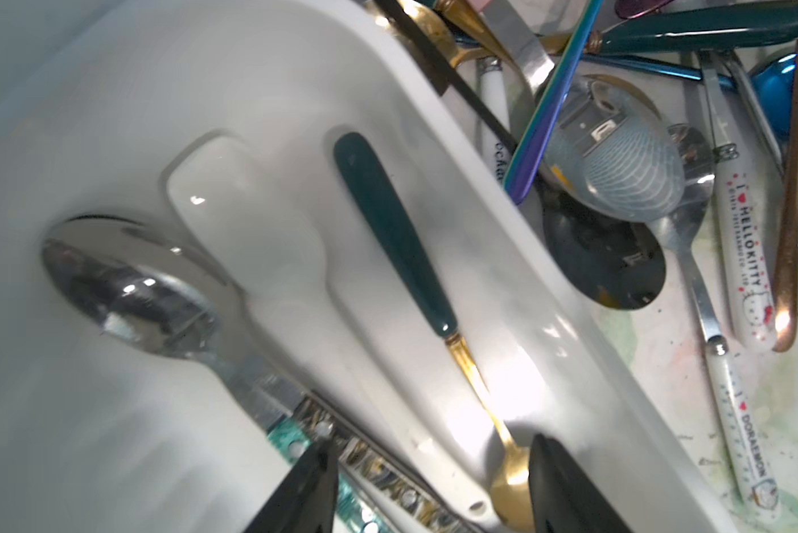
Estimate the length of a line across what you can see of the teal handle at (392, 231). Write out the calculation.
True size ≈ 8.7 cm
Edge pixels: (343, 135), (447, 336)
Apparent size = √((447 - 343)² + (336 - 135)²) = 226 px
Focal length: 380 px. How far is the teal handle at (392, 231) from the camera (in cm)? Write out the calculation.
Depth = focal length · true size / apparent size = 380 · 8.7 / 226 = 14.6 cm
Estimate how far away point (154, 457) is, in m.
0.153
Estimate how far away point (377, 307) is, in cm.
15.9
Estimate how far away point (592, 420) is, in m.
0.169
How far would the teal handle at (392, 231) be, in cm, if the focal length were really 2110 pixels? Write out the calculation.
Depth = focal length · true size / apparent size = 2110 · 8.7 / 226 = 81.2 cm
